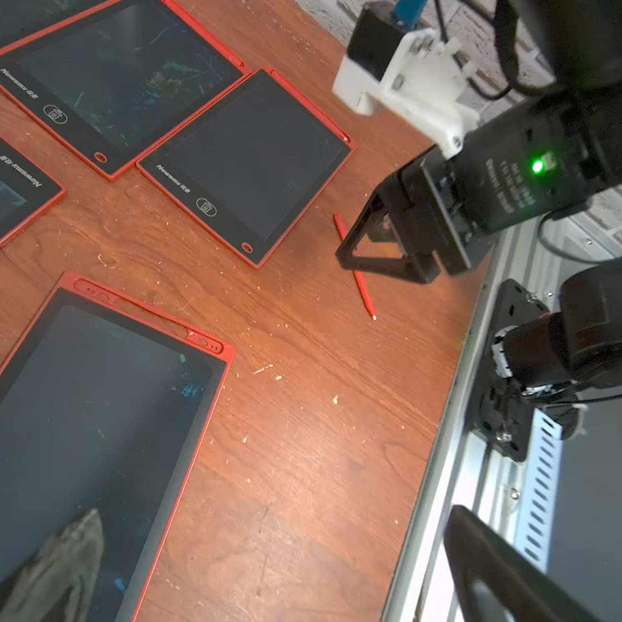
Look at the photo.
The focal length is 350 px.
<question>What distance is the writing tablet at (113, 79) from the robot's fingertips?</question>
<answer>0.385 m.</answer>
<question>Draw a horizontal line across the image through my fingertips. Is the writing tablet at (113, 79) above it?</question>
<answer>Yes.</answer>
